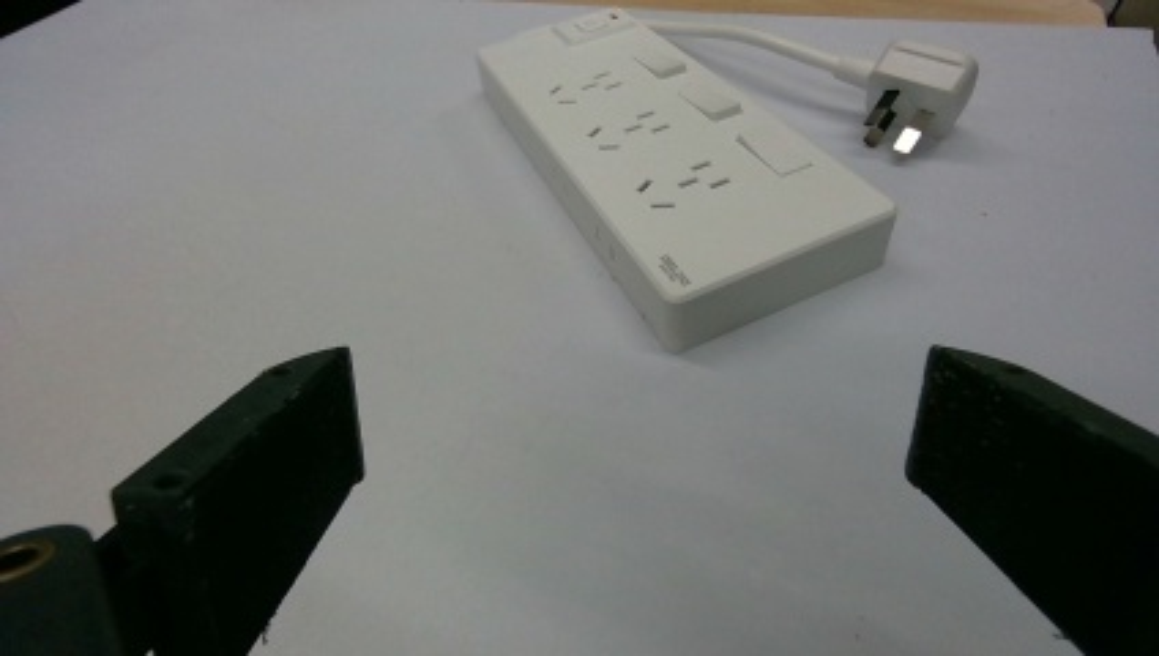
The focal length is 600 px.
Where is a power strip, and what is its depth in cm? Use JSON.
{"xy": [684, 165], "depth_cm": 22.0}
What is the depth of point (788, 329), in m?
0.196
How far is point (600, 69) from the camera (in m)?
0.279
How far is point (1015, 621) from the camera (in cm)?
13.3
